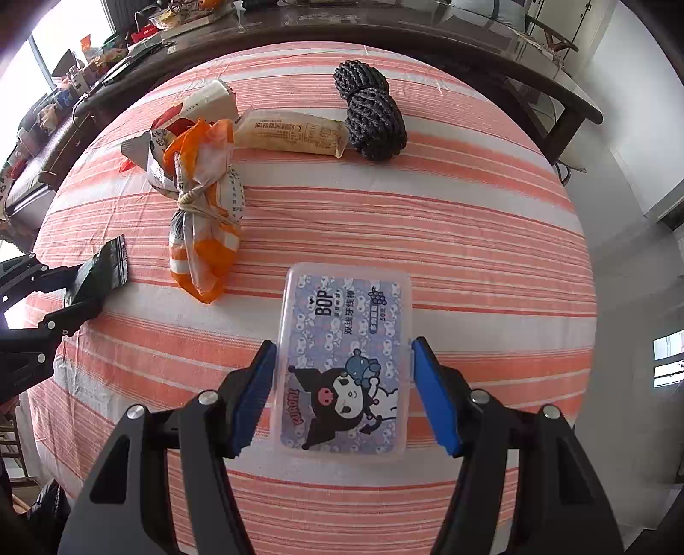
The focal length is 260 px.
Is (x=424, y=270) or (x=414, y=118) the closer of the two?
(x=424, y=270)

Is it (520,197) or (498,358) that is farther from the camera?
(520,197)

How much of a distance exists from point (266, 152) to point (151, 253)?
0.405ft

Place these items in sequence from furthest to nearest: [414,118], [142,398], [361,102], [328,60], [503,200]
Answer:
[328,60] → [414,118] → [503,200] → [361,102] → [142,398]

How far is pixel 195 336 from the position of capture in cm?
14.2

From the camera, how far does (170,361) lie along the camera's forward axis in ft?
0.445

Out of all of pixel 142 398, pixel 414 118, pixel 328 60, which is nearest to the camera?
pixel 142 398

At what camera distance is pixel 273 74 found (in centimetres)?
24.5

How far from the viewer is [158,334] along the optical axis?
0.462ft

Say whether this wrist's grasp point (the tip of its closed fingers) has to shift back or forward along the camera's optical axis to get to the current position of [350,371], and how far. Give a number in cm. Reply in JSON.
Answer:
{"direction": "back", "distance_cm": 2.4}

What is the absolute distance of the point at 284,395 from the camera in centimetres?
10.1

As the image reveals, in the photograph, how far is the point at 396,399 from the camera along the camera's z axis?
4.00 inches

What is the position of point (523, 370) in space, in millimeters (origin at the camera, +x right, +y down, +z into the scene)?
(122, 59, 139)

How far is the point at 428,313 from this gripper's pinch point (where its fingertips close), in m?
0.059

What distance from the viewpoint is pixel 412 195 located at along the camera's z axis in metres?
0.181

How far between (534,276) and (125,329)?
0.306m

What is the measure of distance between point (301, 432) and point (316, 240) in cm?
11.3

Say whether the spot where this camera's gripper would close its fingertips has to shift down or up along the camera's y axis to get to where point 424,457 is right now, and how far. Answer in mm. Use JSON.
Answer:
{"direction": "down", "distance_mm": 64}

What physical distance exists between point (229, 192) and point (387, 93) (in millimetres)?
137

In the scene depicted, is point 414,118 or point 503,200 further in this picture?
point 414,118

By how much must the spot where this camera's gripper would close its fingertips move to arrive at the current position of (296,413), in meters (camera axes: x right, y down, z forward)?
(-0.020, 0.017, -0.030)

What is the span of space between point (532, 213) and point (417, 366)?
0.610 ft

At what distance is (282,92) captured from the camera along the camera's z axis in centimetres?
22.7

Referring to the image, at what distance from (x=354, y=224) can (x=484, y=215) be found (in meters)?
0.104

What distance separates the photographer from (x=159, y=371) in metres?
0.133

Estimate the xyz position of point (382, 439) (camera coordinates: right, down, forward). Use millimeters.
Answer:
(17, 65, 95)

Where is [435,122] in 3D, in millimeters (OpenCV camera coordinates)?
(94, -162, 216)
